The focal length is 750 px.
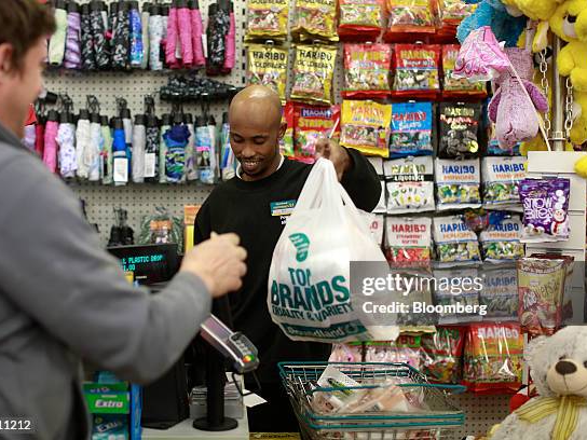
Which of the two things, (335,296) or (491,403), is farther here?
(491,403)

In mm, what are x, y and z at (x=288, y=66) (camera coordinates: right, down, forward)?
(-28, -880, 4277)

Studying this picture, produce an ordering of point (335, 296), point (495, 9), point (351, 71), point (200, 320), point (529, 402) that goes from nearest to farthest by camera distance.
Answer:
point (200, 320)
point (335, 296)
point (529, 402)
point (495, 9)
point (351, 71)

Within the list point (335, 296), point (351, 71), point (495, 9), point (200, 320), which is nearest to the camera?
point (200, 320)

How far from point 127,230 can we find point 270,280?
2505mm

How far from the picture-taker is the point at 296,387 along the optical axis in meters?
1.81

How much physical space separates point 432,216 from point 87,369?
124 inches

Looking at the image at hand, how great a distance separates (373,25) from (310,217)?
2761 mm

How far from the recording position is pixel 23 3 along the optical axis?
3.67 ft

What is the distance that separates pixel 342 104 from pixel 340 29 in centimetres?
42

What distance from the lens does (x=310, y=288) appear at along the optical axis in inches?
63.8

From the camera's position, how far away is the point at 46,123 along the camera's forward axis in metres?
4.05

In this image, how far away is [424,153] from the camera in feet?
14.2

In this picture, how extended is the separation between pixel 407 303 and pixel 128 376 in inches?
63.4

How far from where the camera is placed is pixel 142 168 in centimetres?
406

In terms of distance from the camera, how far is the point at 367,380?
185 cm

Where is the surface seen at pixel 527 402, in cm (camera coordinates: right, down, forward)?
(60, 47, 191)

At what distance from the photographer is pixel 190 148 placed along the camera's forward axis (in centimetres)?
408

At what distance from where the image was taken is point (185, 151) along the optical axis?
4.06 metres

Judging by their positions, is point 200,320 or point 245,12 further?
point 245,12

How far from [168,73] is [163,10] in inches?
13.7

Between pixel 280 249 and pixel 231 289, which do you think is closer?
pixel 231 289

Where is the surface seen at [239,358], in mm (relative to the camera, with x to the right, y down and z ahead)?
(-102, 259, 1393)
